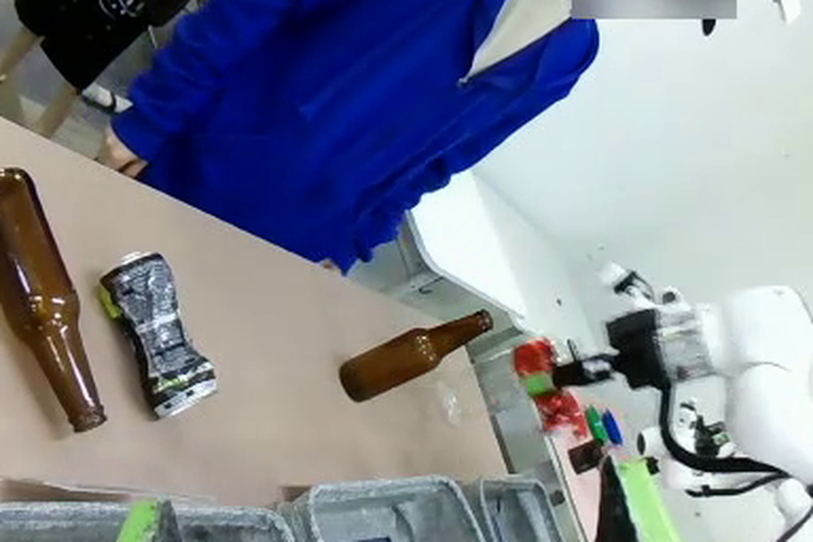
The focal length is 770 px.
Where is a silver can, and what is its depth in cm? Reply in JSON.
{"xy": [159, 335], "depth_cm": 60.0}
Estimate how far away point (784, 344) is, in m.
0.76
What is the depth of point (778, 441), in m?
0.72
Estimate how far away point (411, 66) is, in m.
0.92
